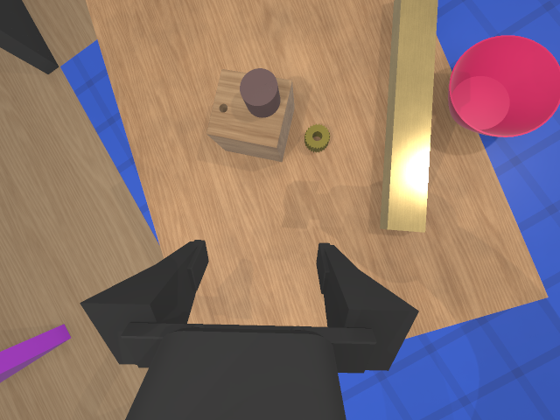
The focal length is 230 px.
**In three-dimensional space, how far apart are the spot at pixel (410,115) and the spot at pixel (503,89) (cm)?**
11

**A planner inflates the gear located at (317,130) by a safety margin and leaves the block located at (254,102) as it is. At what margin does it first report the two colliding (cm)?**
2

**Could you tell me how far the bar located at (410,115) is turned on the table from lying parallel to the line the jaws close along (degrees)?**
87

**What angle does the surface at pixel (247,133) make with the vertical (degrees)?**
90

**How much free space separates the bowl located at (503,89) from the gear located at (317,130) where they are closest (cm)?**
11

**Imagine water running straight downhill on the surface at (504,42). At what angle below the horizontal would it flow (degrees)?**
65

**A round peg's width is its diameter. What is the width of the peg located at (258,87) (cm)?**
3

